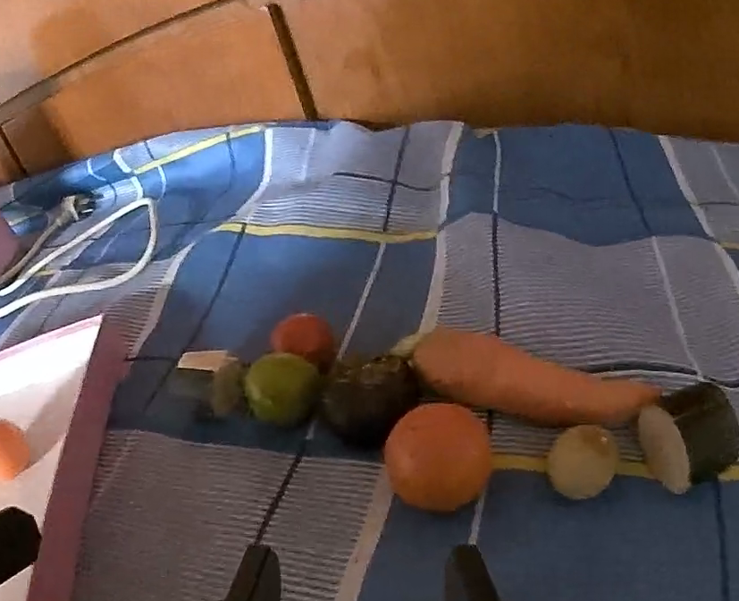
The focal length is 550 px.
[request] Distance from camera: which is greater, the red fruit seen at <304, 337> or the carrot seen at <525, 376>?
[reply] The red fruit.
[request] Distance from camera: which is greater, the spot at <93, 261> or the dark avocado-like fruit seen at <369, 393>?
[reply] The spot at <93, 261>.
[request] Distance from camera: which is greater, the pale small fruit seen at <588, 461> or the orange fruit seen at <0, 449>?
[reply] The orange fruit.
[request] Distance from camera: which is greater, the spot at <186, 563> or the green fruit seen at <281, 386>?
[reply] The green fruit seen at <281, 386>.
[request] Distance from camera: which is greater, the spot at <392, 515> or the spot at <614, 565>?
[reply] The spot at <392, 515>.
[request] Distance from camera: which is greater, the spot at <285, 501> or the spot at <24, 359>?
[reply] The spot at <24, 359>.
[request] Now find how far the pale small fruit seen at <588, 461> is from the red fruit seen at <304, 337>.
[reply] Roughly 0.139 meters.
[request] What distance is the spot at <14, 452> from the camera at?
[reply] Roughly 0.245 meters.
